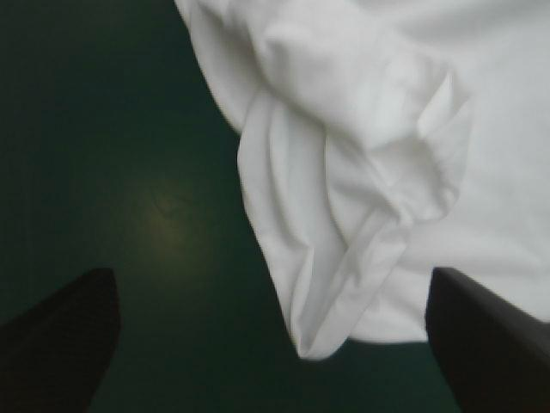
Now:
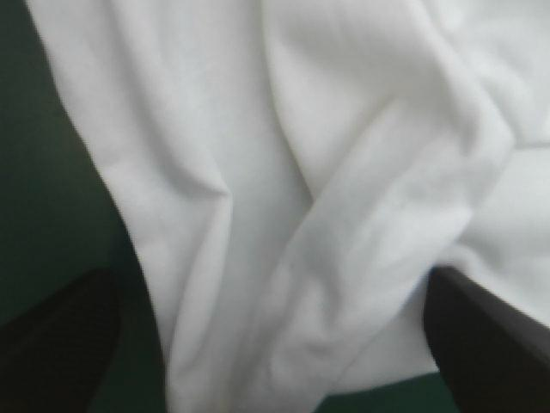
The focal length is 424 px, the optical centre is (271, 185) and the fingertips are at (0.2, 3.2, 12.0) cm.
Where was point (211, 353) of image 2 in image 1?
[310, 315]
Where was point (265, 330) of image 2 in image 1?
[332, 296]
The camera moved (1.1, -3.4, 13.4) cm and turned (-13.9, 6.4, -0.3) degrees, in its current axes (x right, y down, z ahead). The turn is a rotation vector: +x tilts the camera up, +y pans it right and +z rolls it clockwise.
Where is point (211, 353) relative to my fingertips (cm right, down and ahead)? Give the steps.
Match in image 1: (310, 315)
Lens distortion: small
With the camera's turn undone = (310, 315) rotated by (13.9, -6.4, 0.3) degrees = (261, 208)
Disparity in y = 208 - 353 = -145 px
Pixels from centre = 208 - 185 = 23 px
Depth = (focal length * move down - pixels from centre * move ahead) / disparity = (424 * (-3.4) - 23 * 13.4) / (-145) = (-1441.6 - 308.2) / (-145) = -1749.8 / (-145) = 12.1 cm
Right of the camera = (x - centre x) * depth / focal length = (211 - 271) * 12.1 / 424 = -1.7 cm
Down from the camera = (y - centre y) * depth / focal length = (353 - 185) * 12.1 / 424 = 4.8 cm
Offset = (right, down, depth) - fingertips = (-1.7, 4.8, 12.1) - (0.2, 3.2, 12.0) = (-1.9, 1.6, 0.1) cm
Is that point where the fingertips would close? maybe
